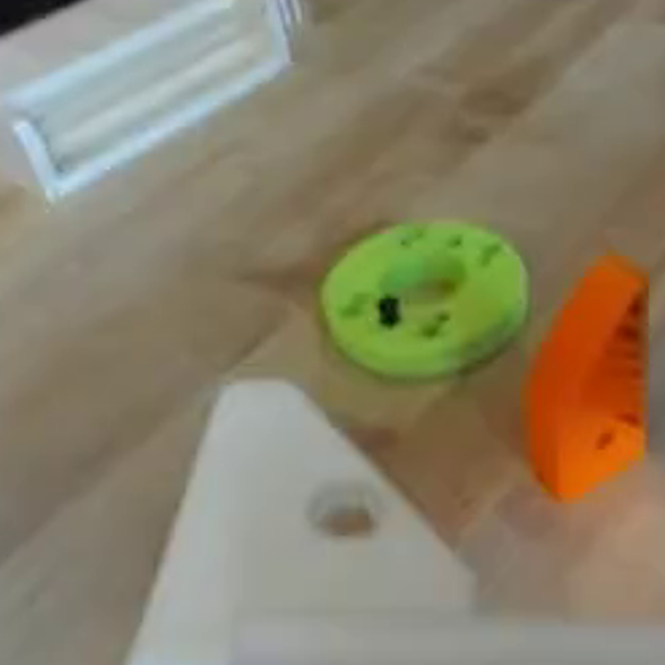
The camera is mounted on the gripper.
<question>Which lies at a shorter distance from the camera: the bare cream holder or the lime-green disc?</question>
<answer>the bare cream holder</answer>
<question>How wide do my fingers need to spread to hold the lime-green disc? A rough figure will do.</question>
<answer>9 centimeters</answer>
